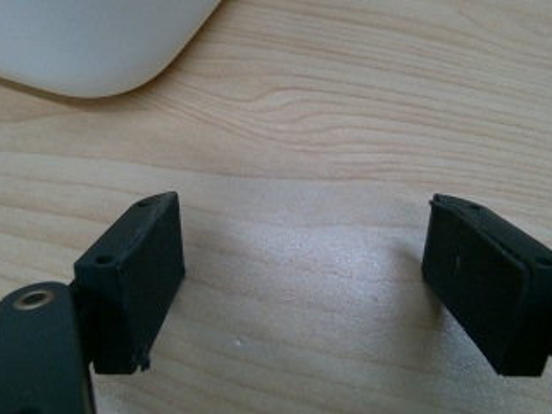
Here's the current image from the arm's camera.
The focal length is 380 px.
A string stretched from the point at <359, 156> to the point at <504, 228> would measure 58 mm.
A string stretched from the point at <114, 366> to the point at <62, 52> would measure 91 mm.
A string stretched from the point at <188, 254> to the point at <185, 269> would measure 5 mm.
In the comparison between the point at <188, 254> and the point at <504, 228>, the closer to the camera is the point at <504, 228>.
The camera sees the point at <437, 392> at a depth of 92 mm.
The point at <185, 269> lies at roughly 105 mm from the camera.
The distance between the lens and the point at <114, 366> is 67 mm.
